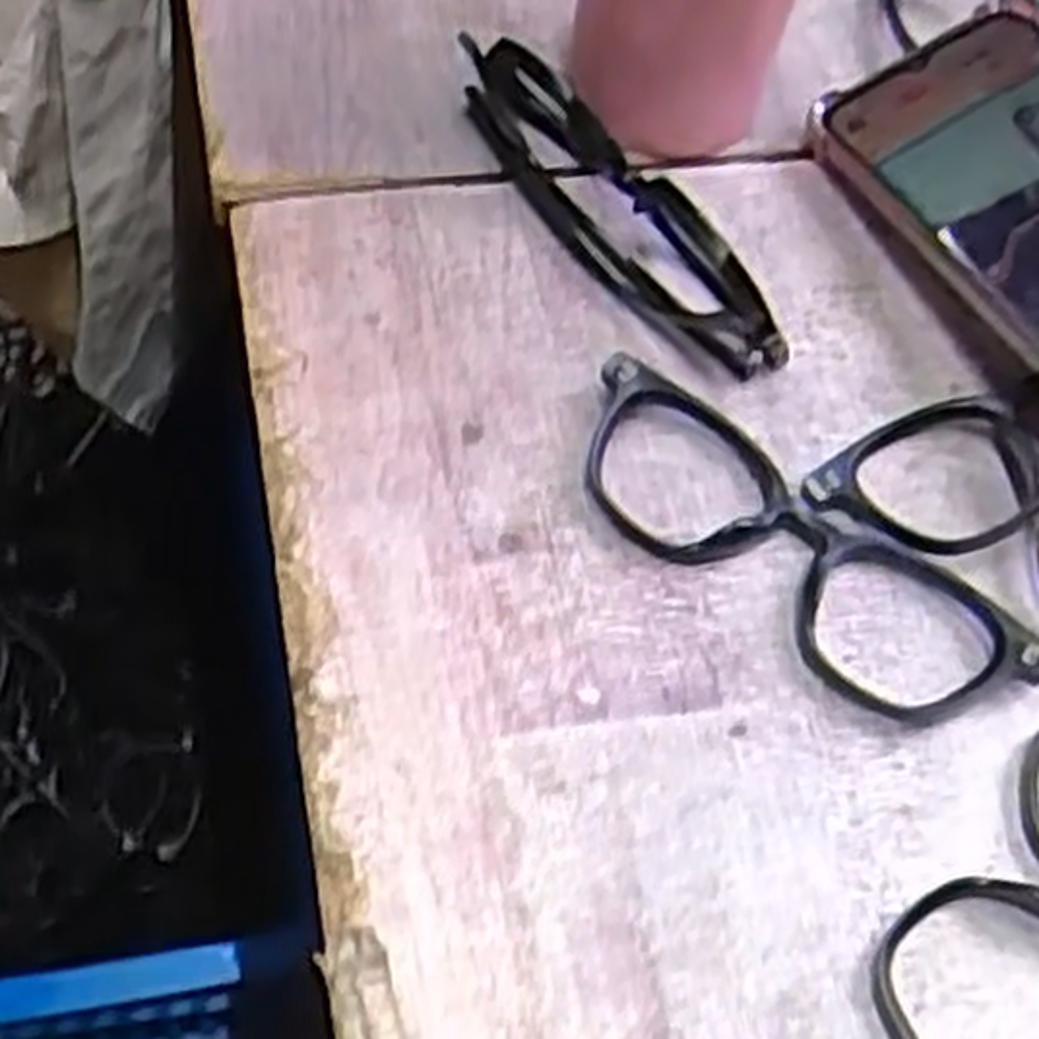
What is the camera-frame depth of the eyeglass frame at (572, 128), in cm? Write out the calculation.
Opposite edges: (460, 36), (785, 363)
True size across the line of sight ~ 13.7 cm
Apparent size = sqrt((785 - 460)**2 + (363 - 36)**2) = 461 px
Focal length ~ 1520 px
Distance = focal length * true size / apparent size = 1520 * 13.7 / 461 = 45.2 cm
